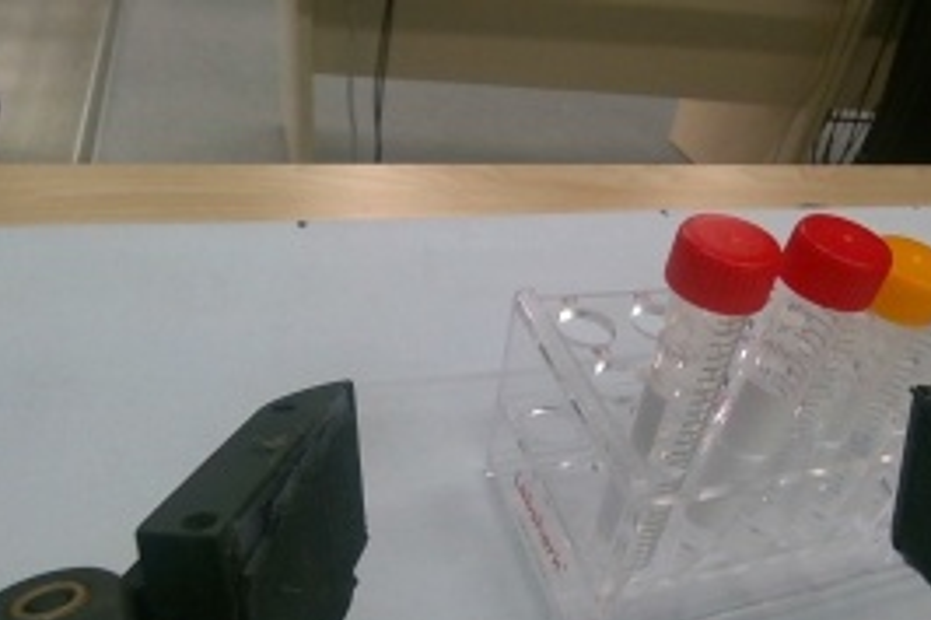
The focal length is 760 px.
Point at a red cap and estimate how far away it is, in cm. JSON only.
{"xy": [726, 250], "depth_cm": 14.2}
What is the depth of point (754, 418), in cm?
17.9
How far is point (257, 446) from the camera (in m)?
0.079
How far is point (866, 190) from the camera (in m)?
0.570
